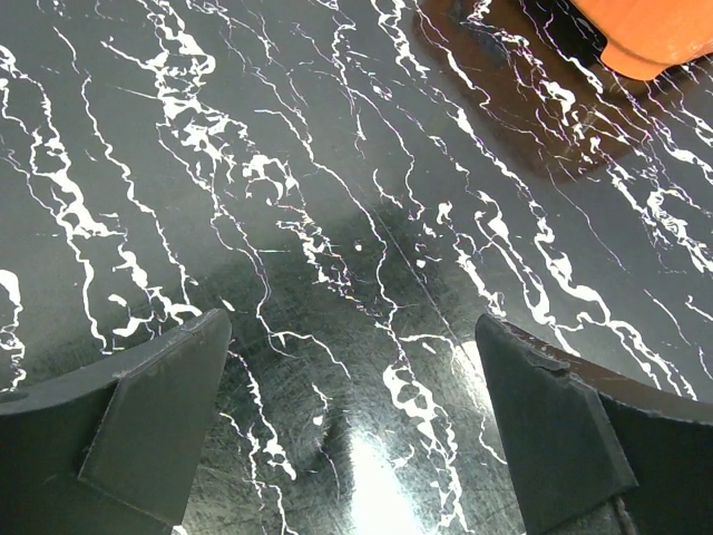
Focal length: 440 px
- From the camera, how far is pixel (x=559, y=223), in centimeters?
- 37.2 cm
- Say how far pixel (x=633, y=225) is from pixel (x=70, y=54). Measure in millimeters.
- 497 mm
